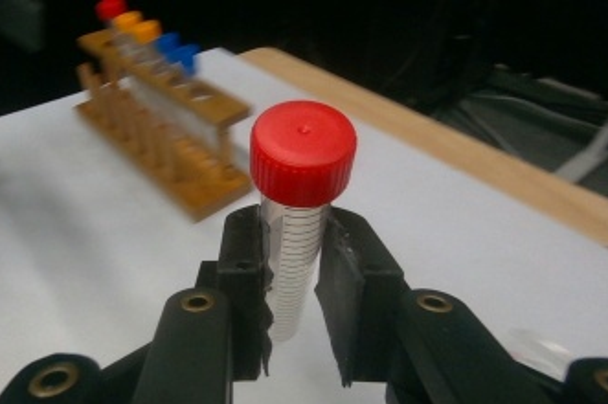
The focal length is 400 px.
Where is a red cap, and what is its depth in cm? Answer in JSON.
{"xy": [304, 133], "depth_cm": 6.9}
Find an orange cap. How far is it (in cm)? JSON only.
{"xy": [146, 32], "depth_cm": 33.0}
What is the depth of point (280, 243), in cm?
9.0
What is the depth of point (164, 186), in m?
0.353
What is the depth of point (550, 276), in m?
0.295
